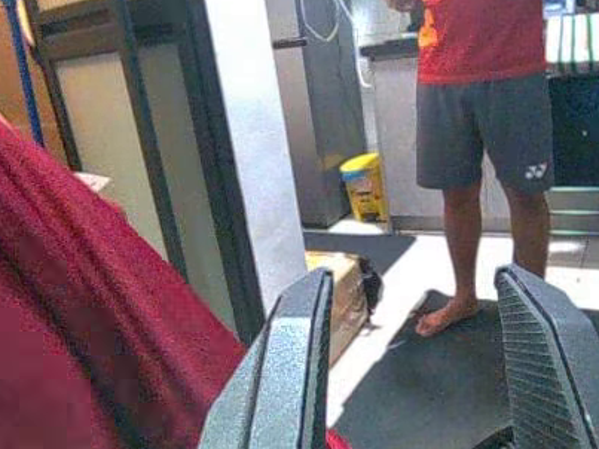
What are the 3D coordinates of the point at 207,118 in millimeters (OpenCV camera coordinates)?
(-180, -210, 1202)

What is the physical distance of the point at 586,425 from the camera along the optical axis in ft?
0.231

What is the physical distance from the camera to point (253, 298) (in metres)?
1.310

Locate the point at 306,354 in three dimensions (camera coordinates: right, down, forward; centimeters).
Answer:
(0.1, 1.8, 8.4)

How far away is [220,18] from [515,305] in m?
1.208

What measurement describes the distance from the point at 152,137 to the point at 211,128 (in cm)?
13.7

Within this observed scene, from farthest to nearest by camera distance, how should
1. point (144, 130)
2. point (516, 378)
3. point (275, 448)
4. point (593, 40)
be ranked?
point (593, 40) > point (144, 130) > point (516, 378) > point (275, 448)

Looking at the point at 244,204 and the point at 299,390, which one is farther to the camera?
the point at 244,204

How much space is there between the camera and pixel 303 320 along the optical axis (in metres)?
0.089

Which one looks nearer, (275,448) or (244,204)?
(275,448)

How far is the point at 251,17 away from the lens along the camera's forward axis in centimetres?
130.4

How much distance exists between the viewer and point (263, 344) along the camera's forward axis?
0.278 feet

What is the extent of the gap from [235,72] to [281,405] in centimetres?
122.4

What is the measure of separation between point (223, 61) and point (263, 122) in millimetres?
168

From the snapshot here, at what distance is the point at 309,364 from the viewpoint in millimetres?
83

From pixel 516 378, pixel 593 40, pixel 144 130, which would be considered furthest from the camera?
pixel 593 40

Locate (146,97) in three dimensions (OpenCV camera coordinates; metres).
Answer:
(-0.274, -0.230, 1.108)

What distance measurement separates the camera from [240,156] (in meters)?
1.261

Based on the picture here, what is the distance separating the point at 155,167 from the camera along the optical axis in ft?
3.677

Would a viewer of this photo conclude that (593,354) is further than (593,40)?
No

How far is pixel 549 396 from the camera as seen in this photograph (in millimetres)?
80

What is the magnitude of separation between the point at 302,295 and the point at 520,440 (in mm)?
45
